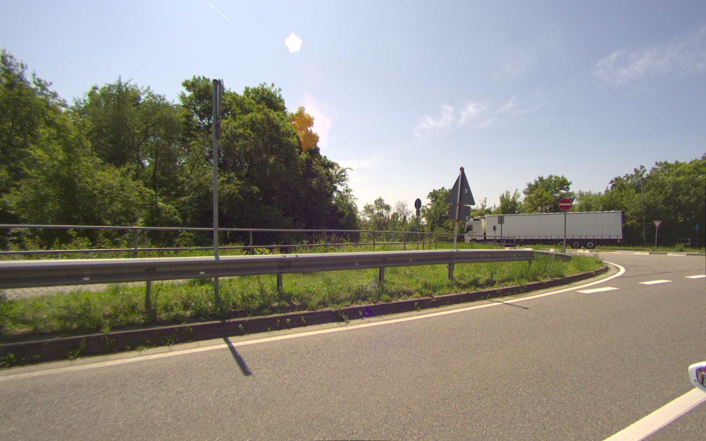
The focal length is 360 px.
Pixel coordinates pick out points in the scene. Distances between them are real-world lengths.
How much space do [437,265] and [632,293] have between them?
4.40m

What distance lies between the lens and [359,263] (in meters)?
6.69

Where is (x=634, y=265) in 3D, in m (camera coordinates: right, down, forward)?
(10.57, 1.54, 13.71)

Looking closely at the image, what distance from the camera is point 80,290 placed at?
5643 millimetres

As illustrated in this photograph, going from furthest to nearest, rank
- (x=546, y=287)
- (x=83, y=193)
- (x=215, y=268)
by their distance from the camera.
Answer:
1. (x=83, y=193)
2. (x=546, y=287)
3. (x=215, y=268)

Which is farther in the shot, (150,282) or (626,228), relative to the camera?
(626,228)

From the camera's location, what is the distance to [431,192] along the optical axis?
215ft

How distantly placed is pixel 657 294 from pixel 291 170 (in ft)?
69.1

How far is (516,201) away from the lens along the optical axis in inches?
1955

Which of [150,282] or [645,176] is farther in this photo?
[645,176]

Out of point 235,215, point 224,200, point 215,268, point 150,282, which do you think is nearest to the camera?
point 215,268

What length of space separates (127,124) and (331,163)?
16.7 metres

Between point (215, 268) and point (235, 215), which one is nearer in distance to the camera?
point (215, 268)

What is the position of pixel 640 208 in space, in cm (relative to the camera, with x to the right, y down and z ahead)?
(3459, -172, 4395)

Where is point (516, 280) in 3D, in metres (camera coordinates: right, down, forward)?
(3.81, 1.30, 8.55)

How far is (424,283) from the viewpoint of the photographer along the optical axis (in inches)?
291

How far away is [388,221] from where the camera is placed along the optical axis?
3107 inches

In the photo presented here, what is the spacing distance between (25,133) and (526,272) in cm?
2439

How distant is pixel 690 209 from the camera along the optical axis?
42.4 metres

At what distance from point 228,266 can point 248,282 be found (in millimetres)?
1687

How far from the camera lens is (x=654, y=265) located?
548 inches

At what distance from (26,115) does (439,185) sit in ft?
190

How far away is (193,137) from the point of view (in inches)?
880
